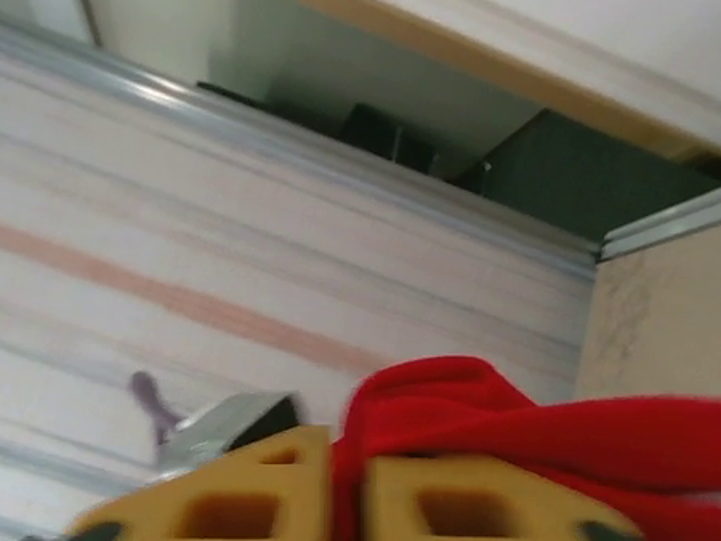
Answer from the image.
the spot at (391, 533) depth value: 0.06m.
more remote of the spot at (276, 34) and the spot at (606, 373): The spot at (276, 34).
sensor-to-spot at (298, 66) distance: 3.51m.
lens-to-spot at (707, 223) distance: 0.68m.
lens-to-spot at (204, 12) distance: 3.29m.
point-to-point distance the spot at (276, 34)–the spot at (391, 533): 3.53m.
